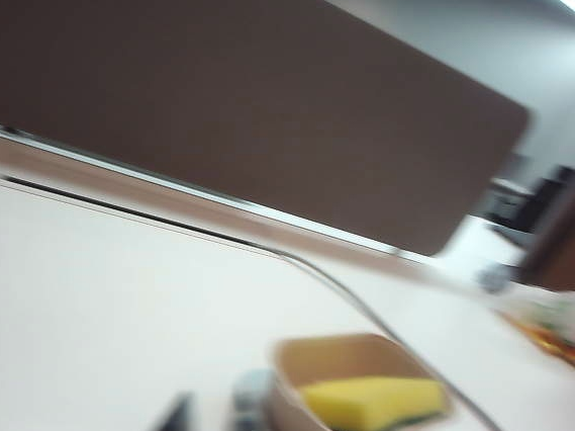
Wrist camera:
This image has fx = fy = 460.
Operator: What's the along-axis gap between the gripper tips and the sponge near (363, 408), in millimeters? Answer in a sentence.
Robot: In the gripper's forward direction, the gap from the tips to the sponge near (363, 408) measures 165 millimeters.
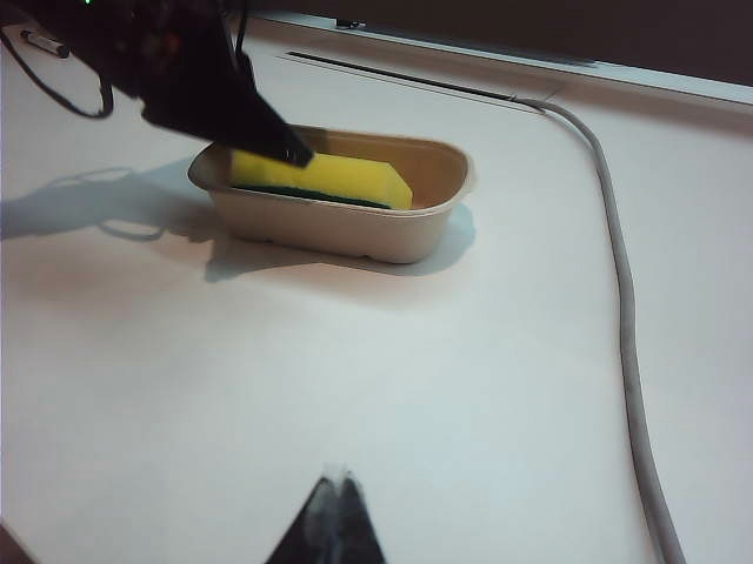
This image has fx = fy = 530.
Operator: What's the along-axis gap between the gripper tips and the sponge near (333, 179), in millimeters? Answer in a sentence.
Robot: In the gripper's forward direction, the gap from the tips to the sponge near (333, 179) measures 258 millimeters.
